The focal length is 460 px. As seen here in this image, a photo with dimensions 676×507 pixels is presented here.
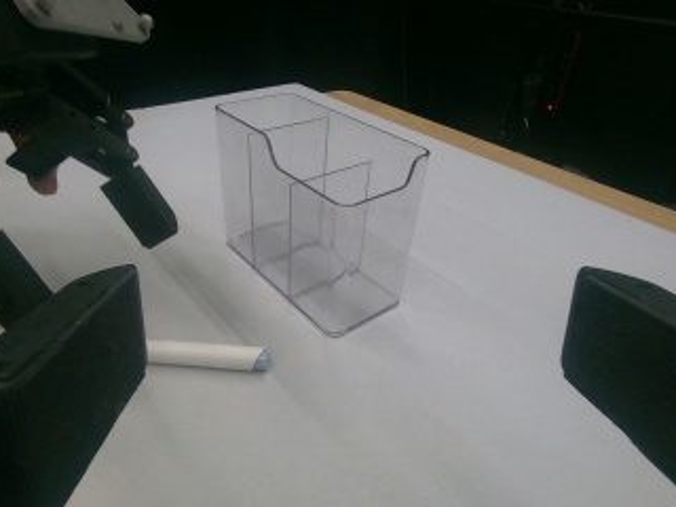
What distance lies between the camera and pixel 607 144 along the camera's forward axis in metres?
1.86

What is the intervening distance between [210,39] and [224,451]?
2.536 feet

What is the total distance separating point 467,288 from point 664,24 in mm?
1029

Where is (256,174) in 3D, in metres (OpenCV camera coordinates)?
(-0.048, -0.046, 0.264)

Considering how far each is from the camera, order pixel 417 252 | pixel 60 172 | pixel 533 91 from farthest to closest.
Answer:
1. pixel 533 91
2. pixel 60 172
3. pixel 417 252

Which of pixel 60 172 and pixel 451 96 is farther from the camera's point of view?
pixel 451 96

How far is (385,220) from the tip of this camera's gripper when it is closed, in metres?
0.13

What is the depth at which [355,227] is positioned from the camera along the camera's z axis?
0.753ft

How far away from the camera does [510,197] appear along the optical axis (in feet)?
1.46

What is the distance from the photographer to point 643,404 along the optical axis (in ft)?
0.25

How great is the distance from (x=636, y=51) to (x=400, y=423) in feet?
6.52

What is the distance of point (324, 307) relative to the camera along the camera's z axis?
0.851 feet

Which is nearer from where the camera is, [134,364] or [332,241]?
[134,364]

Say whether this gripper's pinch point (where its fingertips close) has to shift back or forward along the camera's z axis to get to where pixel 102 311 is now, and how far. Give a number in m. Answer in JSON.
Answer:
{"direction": "back", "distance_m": 0.043}

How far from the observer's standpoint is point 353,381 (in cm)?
24.3

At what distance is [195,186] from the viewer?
0.41 meters

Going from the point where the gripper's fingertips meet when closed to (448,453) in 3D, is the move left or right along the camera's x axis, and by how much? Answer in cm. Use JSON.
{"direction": "right", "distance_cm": 5.0}

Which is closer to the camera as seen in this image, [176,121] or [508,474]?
[508,474]

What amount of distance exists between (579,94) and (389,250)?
204.4 centimetres

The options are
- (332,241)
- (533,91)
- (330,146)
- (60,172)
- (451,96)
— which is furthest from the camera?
(533,91)

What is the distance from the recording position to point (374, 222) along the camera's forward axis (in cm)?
23.6

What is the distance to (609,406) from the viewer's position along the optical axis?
0.269 ft

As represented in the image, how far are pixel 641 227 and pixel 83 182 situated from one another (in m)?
0.49

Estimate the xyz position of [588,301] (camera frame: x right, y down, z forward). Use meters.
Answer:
(0.044, 0.008, 0.085)

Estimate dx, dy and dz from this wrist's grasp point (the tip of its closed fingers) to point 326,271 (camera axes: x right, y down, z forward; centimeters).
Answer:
(-0.6, 0.3, 13.1)

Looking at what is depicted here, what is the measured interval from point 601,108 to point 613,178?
0.917 ft

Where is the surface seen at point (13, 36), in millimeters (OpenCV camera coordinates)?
(-117, -78, 156)
